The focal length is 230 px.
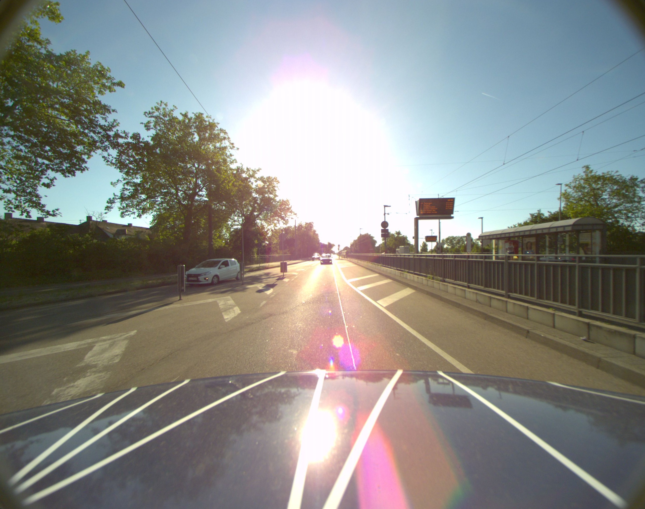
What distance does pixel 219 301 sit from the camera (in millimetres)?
8520

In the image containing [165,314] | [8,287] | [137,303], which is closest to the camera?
[165,314]

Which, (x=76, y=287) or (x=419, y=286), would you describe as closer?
(x=419, y=286)

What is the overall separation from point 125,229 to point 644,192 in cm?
9505

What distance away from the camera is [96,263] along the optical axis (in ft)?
50.0

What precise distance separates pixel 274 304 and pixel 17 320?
7489 mm

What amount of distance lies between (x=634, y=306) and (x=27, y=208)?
24.1 meters

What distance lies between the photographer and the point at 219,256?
89.0 feet

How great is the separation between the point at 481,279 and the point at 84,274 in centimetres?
2098

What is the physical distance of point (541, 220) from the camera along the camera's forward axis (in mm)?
33970

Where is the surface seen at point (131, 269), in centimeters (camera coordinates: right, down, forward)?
(-1469, 96, 1728)

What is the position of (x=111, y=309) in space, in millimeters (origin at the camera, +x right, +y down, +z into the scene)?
(-7339, 1812, 7829)

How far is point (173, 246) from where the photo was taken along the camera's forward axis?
66.9 ft

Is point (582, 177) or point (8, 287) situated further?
point (582, 177)

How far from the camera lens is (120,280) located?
49.8 feet

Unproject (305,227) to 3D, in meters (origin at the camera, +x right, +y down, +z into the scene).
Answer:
(-6.44, -10.39, 79.30)

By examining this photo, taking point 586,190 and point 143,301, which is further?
point 586,190

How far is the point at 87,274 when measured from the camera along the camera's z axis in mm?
14527

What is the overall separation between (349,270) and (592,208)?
2868 cm

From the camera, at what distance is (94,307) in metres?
8.26

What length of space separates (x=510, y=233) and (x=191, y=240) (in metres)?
28.4

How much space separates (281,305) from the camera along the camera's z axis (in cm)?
751

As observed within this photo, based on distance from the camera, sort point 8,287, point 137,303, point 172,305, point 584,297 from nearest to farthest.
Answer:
point 584,297 → point 172,305 → point 137,303 → point 8,287
